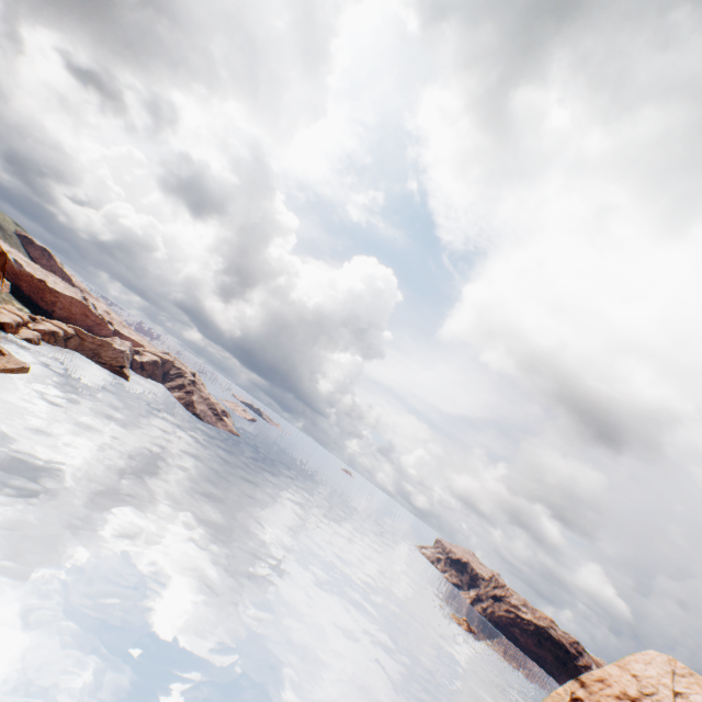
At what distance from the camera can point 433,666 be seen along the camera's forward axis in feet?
216

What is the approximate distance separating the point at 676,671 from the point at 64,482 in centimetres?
12844

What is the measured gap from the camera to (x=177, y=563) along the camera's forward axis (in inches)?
1725

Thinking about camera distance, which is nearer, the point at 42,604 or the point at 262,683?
the point at 42,604

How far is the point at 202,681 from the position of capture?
3094cm

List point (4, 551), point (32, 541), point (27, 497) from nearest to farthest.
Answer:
point (4, 551)
point (32, 541)
point (27, 497)

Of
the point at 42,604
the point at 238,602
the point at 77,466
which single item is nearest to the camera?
the point at 42,604

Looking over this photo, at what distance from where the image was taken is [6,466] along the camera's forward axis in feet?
130

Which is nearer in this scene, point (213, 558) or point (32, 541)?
point (32, 541)

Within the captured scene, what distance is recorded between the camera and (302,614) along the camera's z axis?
2047 inches

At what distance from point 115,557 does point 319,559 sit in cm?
5025

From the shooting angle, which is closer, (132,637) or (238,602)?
(132,637)

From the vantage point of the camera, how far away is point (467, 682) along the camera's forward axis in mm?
69312

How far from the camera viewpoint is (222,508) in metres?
68.4

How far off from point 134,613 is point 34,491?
60.0 ft

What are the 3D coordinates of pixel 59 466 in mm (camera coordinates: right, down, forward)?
(-38269, 15207, 46125)

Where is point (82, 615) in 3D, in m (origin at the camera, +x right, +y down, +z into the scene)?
(-22.30, 22.03, 29.19)

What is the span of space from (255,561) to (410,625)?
4377cm

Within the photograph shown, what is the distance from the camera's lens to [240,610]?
143 ft

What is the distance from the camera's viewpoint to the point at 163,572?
40.7m

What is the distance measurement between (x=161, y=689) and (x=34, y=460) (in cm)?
3217

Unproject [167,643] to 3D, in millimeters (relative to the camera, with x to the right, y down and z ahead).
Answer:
(-16832, 26780, 32156)

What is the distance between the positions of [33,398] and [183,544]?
3690 cm
